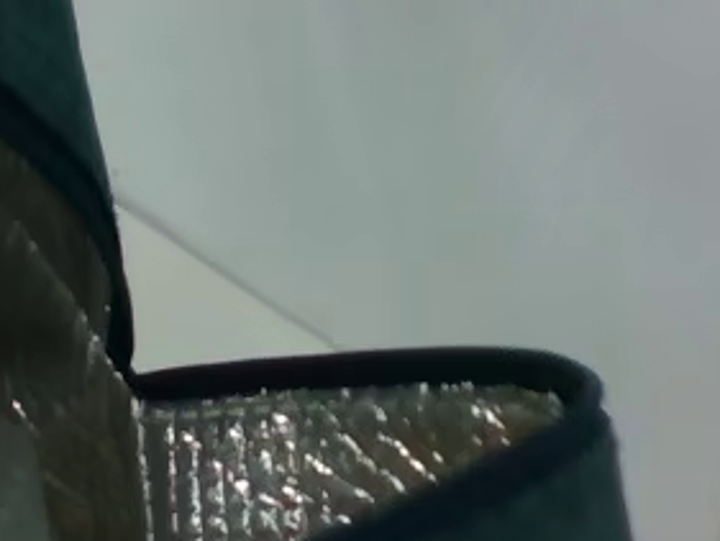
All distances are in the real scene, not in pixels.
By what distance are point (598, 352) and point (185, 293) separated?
203mm

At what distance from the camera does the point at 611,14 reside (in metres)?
0.37

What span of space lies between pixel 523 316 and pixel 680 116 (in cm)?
9.5

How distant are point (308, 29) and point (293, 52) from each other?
14mm

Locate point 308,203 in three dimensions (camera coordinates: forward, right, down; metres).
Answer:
(0.502, -0.017, -0.022)

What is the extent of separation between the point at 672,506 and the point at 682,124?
4.65 inches

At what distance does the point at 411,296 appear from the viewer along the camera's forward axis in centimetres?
47.9

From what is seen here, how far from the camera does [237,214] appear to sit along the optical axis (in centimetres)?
54.8

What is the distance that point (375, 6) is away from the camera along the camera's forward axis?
1.423 feet

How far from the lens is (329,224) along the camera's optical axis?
49.8 centimetres

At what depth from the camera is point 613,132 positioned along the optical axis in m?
0.38

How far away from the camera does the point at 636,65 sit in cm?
36.7

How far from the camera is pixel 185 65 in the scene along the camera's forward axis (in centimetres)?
53.0

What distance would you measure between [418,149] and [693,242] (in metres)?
0.10

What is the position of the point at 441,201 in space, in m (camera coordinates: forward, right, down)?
(0.446, 0.024, -0.020)

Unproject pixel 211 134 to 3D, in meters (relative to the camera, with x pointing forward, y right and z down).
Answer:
(0.537, -0.052, -0.047)

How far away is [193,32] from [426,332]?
0.13 metres

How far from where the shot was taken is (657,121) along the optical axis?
370 mm
